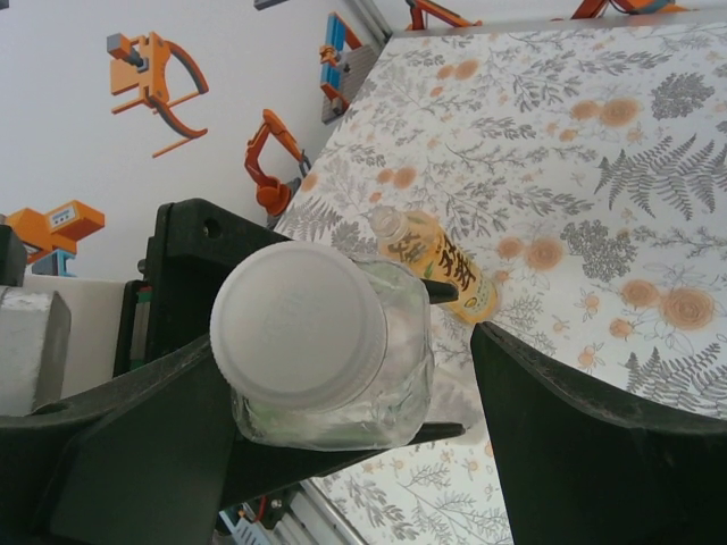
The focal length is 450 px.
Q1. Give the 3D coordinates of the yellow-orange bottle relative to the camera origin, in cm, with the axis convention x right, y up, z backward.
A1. 4.1, 2.9, -38.9

